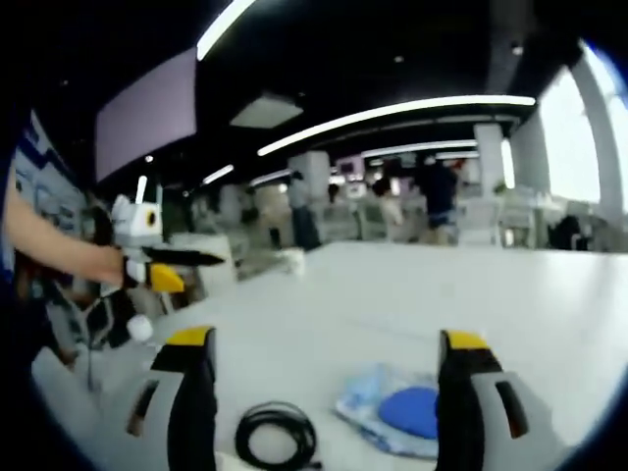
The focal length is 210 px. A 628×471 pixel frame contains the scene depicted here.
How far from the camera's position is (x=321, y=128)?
386.2 cm

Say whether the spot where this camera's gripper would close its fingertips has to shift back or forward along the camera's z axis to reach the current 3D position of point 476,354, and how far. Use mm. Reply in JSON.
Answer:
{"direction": "back", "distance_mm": 63}

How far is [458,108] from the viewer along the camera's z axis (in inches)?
130.42

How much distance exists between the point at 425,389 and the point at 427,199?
2.45m

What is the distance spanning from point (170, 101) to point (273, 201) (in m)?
4.50

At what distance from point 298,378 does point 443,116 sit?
207.42 inches

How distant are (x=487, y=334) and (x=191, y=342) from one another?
1.477 ft

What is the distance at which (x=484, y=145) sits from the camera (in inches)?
139.40

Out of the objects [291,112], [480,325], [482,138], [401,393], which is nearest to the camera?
[401,393]

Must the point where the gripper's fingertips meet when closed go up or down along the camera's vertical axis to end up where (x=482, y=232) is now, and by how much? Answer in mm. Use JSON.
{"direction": "up", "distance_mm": 123}

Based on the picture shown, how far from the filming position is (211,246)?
1820mm

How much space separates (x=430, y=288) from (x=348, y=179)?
319.2cm

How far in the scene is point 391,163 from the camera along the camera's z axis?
305.5 centimetres

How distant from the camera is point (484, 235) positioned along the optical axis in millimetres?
1580

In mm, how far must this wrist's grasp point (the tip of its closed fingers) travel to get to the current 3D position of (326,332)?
312

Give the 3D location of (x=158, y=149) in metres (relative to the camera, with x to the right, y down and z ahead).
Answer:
(-0.527, -0.286, 0.464)

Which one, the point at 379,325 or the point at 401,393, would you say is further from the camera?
the point at 379,325

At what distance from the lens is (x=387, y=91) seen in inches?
110.29

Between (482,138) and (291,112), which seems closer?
(291,112)

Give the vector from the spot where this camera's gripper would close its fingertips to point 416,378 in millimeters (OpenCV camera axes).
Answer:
(124, 148, 105)

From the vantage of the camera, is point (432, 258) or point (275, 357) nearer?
point (275, 357)

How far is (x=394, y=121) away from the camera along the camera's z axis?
4055 mm

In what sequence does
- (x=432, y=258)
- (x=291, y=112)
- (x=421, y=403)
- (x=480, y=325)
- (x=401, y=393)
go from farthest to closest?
(x=291, y=112) > (x=432, y=258) > (x=480, y=325) > (x=401, y=393) > (x=421, y=403)

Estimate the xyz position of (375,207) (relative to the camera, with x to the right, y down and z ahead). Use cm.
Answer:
(62.5, -38.2, 245.5)

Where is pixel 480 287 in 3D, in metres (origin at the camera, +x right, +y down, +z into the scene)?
(0.430, 0.132, 0.444)

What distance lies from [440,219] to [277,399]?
245.7 centimetres

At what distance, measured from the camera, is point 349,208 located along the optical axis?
2.83 meters
